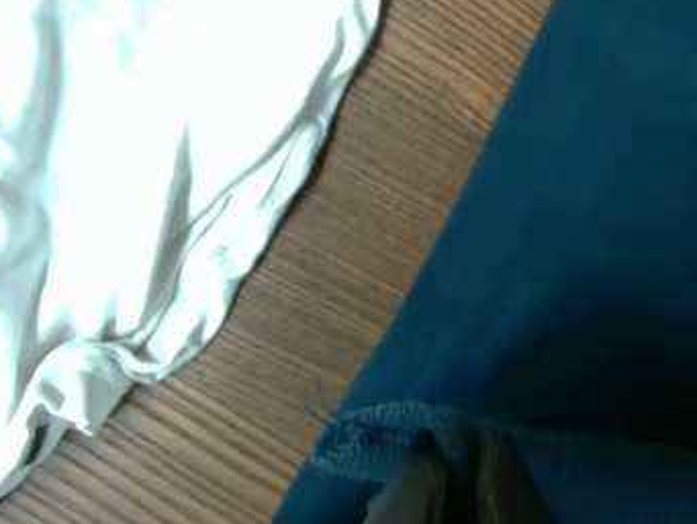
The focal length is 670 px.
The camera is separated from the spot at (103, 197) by 20.2 cm.
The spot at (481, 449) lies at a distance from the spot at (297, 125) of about 13.0 cm.
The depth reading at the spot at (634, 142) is 19.0 cm.
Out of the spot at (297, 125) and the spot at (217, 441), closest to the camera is the spot at (297, 125).
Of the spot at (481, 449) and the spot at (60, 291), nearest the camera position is the spot at (481, 449).
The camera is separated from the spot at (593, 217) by 19.6 cm.
